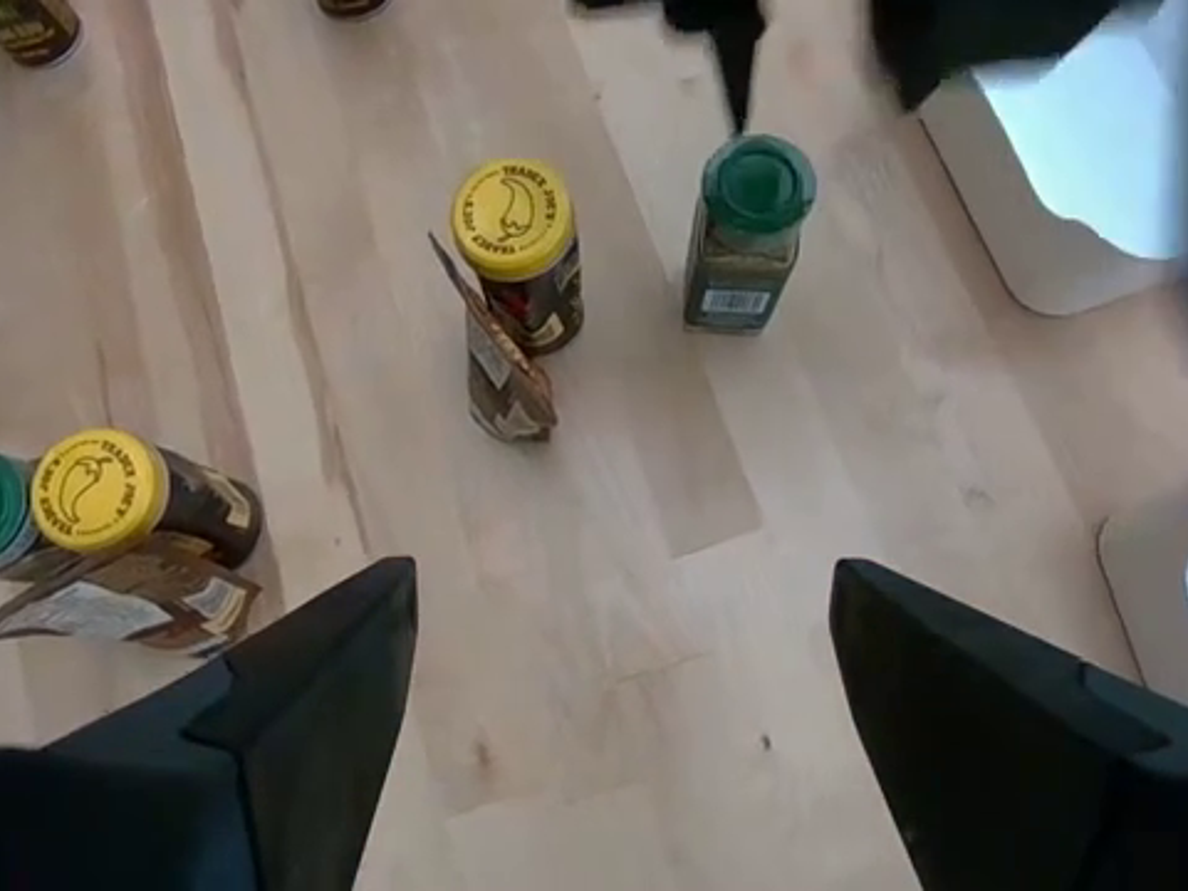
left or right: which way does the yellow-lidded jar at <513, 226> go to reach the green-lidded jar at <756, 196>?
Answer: right
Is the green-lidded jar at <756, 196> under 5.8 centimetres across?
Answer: Yes.
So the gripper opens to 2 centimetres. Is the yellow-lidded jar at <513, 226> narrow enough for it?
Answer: No.
